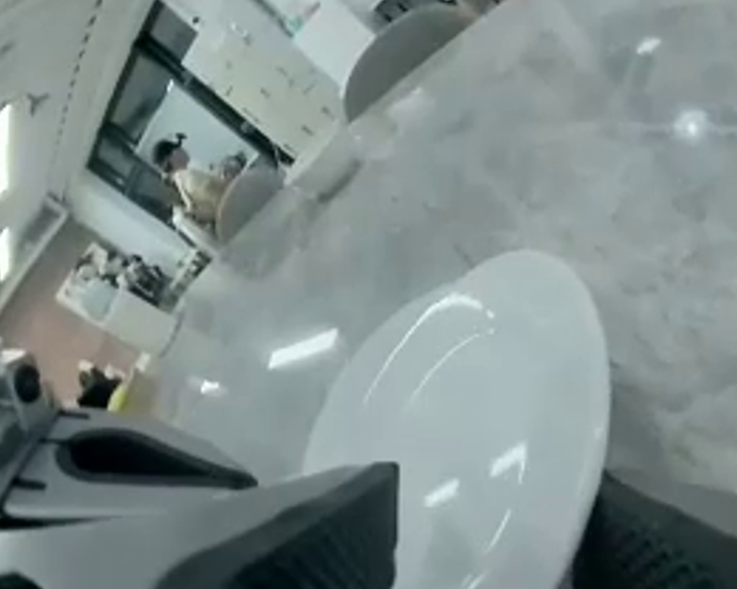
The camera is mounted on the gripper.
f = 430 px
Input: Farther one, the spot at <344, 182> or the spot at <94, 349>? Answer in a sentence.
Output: Of the spot at <344, 182> and the spot at <94, 349>, the more remote from the camera is the spot at <94, 349>.
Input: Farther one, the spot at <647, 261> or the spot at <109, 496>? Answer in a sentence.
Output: Of the spot at <647, 261> and the spot at <109, 496>, the more remote from the camera is the spot at <109, 496>.
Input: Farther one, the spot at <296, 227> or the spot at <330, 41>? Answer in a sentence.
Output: Of the spot at <296, 227> and the spot at <330, 41>, the more remote from the camera is the spot at <330, 41>.
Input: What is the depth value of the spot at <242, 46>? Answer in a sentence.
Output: Looking through the camera, the spot at <242, 46> is about 307.1 centimetres away.
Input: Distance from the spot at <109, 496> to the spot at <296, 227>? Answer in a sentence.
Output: The distance from the spot at <296, 227> to the spot at <109, 496> is 42.8 centimetres.
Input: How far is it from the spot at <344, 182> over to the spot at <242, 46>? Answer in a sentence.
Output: The segment joining the spot at <344, 182> and the spot at <242, 46> has a length of 326.1 centimetres.
